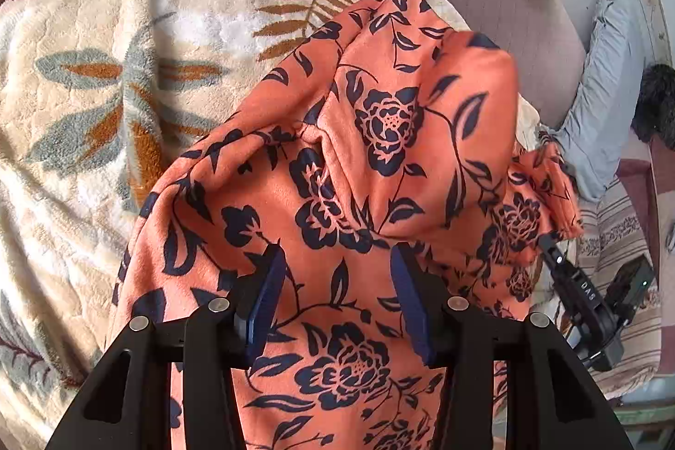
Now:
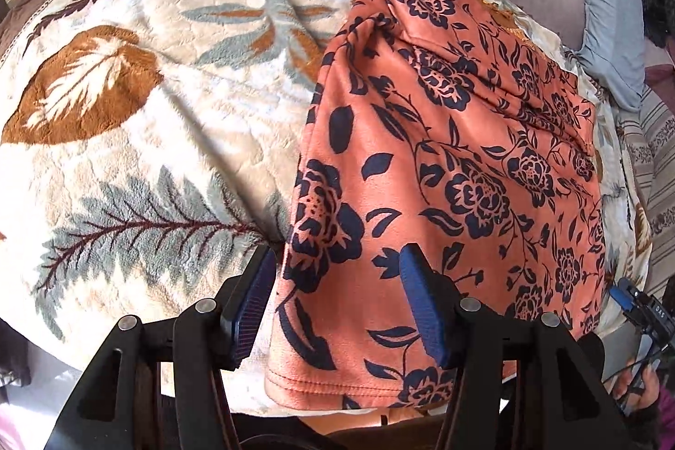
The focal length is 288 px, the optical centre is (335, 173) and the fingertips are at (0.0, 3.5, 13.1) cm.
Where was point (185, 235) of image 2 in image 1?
[29, 362]
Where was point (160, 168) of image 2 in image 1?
[0, 292]
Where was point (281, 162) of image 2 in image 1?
[99, 323]
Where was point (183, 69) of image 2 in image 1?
[9, 170]
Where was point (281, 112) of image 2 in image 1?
[99, 260]
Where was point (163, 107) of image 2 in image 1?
out of view
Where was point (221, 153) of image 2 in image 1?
[45, 295]
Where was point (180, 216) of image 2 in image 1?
[22, 345]
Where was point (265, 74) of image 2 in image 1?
[92, 190]
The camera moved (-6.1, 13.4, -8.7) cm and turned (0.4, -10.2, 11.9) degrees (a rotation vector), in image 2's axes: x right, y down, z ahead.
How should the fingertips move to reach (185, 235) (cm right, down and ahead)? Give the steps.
Same point in image 1: (29, 362)
Lens distortion: too large to triangulate
Estimated depth ≈ 18.9 cm
Right of the camera ≈ -11.1 cm
Down from the camera ≈ 4.6 cm
From the fingertips = (right, down, depth) - fingertips = (-11.1, 4.6, 18.9) - (0.0, 3.5, 13.1) = (-11.1, 1.1, 5.8) cm
Would the fingertips close on that exact spot? no
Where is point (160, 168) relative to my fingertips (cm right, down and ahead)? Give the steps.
Same point in image 1: (0, 292)
Lens distortion: too large to triangulate
Estimated depth ≈ 19.6 cm
Right of the camera ≈ -13.8 cm
Down from the camera ≈ -0.4 cm
From the fingertips = (right, down, depth) - fingertips = (-13.8, -0.4, 19.6) - (0.0, 3.5, 13.1) = (-13.8, -3.9, 6.5) cm
Would the fingertips close on that exact spot? no
